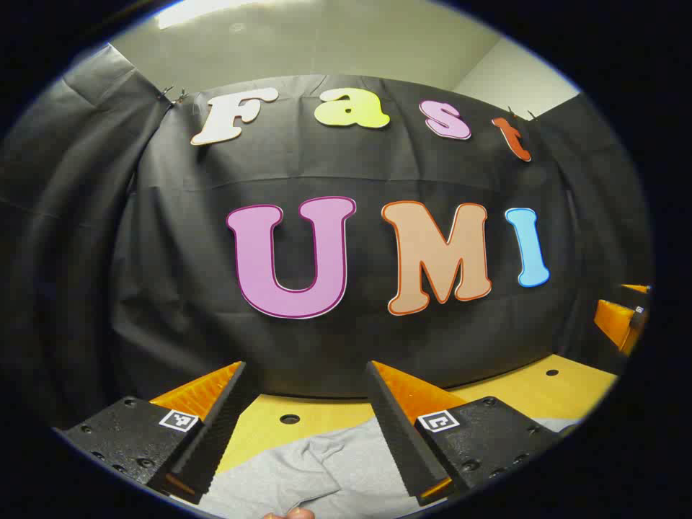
**If I'm looking through this camera, how far away is the yellow table at pixel column 310, row 422, in mm? No need to be exact. Answer in JSON.**
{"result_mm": 437}

**If I'm looking through this camera, how far away is the surface at column 309, row 117, in mm? No need to be exact. Answer in JSON.**
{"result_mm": 584}

**If I'm looking through this camera, how far away is the surface at column 317, row 154, in mm? No need to be exact. Answer in JSON.**
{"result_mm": 565}

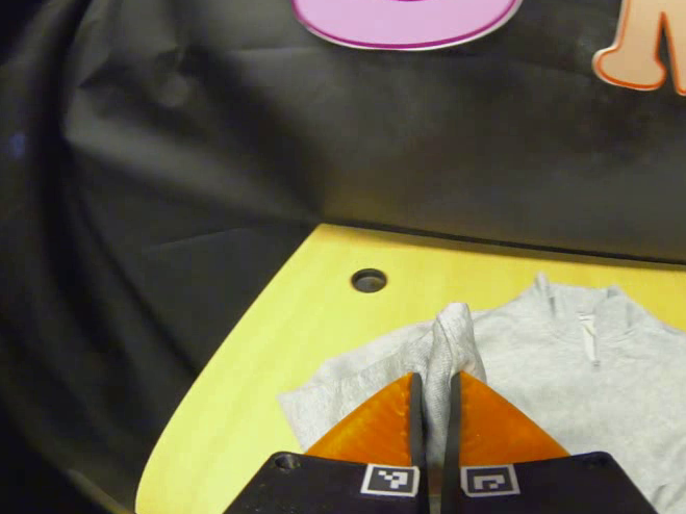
**If I'm looking through this camera, how far away is the yellow table at pixel column 264, row 374, in mm? No need to be exact. Answer in JSON.**
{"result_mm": 343}

**If I'm looking through this camera, how far away is the sleeve at pixel column 450, row 342, in mm? No need to be exact. Answer in JSON.**
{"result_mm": 154}

**If I'm looking through this camera, how far away is the grey garment at pixel column 609, row 405, in mm? No need to be exact. Answer in JSON.**
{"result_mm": 222}

